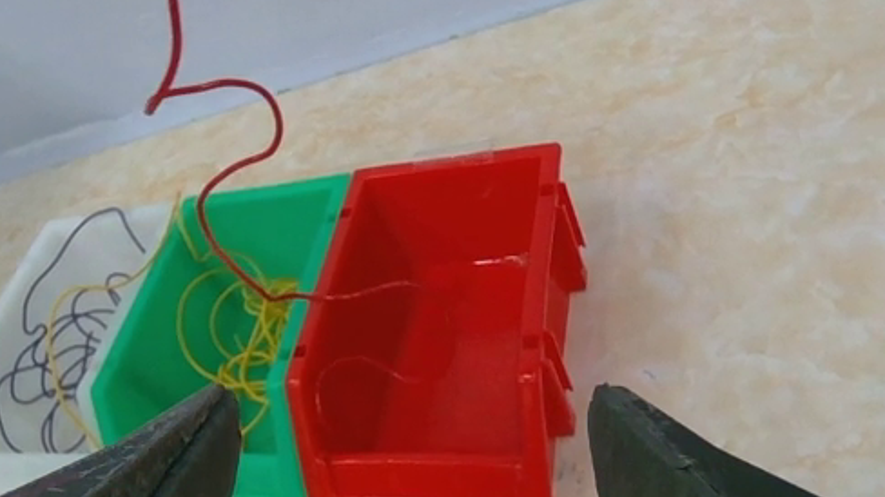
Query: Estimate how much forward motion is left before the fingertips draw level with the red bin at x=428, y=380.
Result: 6.4 inches.
